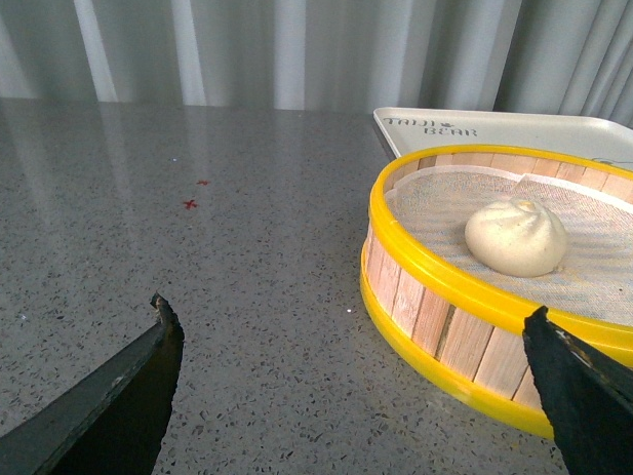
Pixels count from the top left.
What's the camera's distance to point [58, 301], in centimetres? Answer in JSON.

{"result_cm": 25.2}

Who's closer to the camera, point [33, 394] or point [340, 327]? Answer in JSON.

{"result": "point [33, 394]"}

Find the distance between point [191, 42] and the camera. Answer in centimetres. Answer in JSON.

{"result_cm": 60.8}

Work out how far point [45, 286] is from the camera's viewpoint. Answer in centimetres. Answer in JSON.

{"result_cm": 26.3}

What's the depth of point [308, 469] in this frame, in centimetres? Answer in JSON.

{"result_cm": 17.1}

